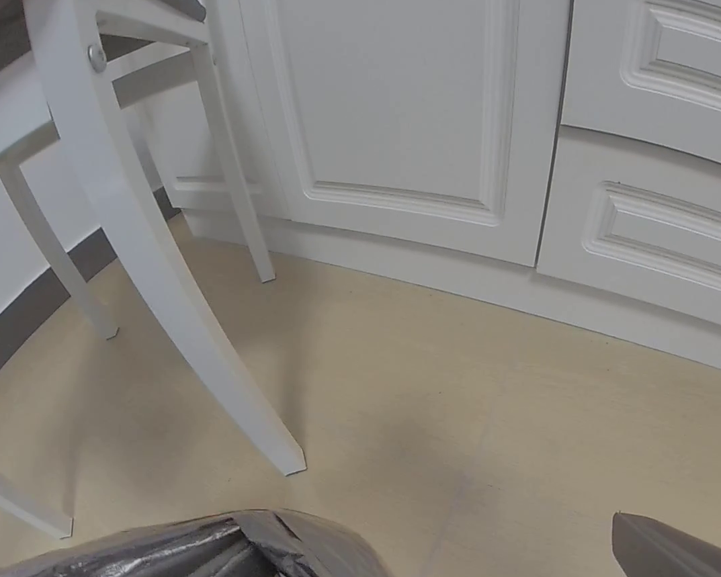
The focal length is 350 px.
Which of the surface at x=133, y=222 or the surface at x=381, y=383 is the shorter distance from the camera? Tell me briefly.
The surface at x=133, y=222 is nearer the lens.

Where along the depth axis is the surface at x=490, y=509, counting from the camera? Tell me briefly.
The camera is 26.6 cm from the surface at x=490, y=509.

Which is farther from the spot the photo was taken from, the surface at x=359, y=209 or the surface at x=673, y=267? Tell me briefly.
I think the surface at x=359, y=209.

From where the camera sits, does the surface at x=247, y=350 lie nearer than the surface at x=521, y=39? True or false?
false

